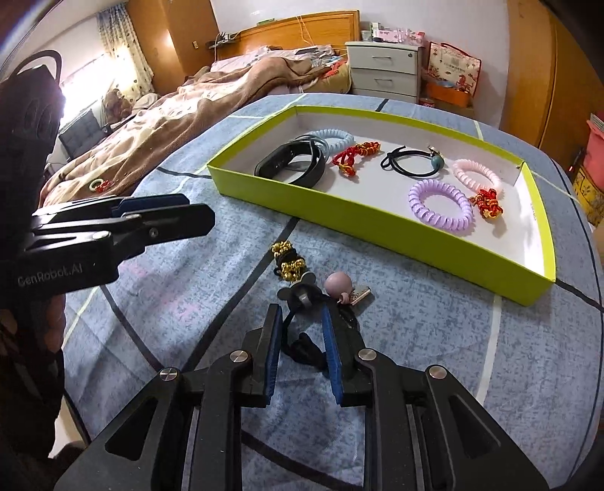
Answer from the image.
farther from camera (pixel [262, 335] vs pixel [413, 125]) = pixel [413, 125]
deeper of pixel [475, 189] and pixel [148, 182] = pixel [148, 182]
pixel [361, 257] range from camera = 143 mm
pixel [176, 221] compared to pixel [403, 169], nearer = pixel [176, 221]
